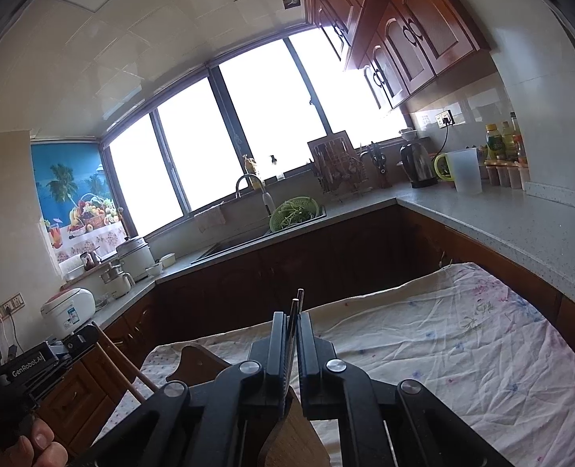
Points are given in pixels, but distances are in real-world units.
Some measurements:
**Question:** What's the spatial distance between pixel (78, 268) and pixel (249, 296)?
**Answer:** 50.9 inches

**Question:** For this image, determine the depth of pixel (147, 185).
**Answer:** 78.6 inches

**Question:** Determine whether pixel (166, 437) is positioned farther from the camera than pixel (184, 373).
**Answer:** Nope

**Question:** Depth estimate for pixel (411, 82), please.
**Answer:** 34.8 inches

**Question:** Please tell me whether pixel (78, 268) or pixel (422, 348) is farther from the camera.
**Answer:** Pixel (78, 268)

**Question:** Report the depth value at pixel (249, 296).
**Answer:** 50.1 inches

